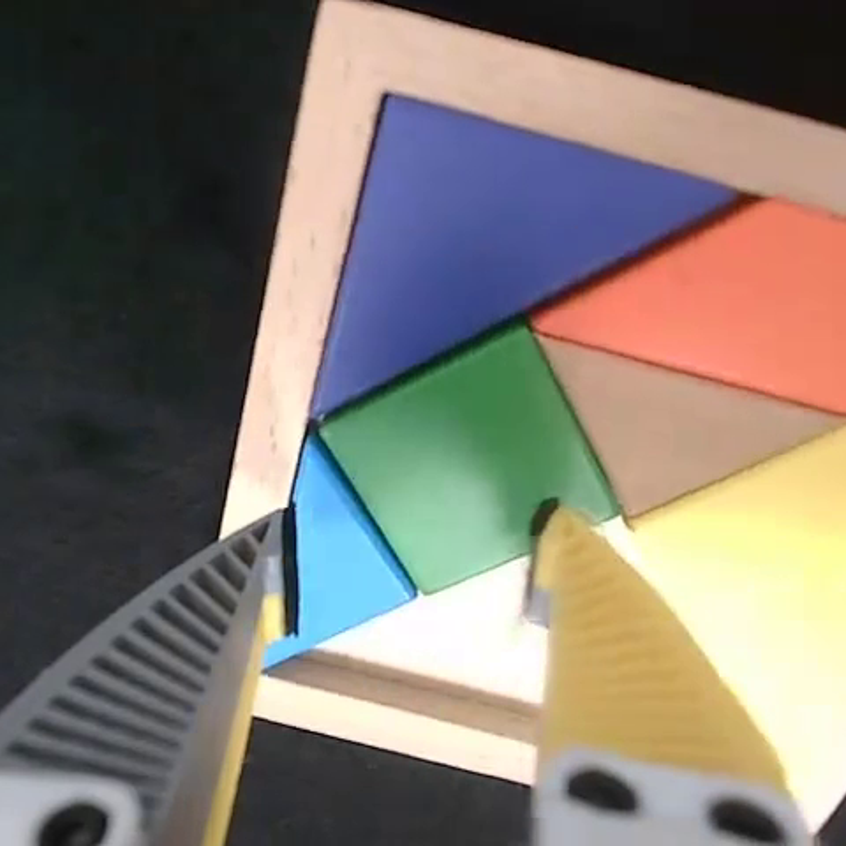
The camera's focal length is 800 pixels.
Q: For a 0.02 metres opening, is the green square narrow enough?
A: No
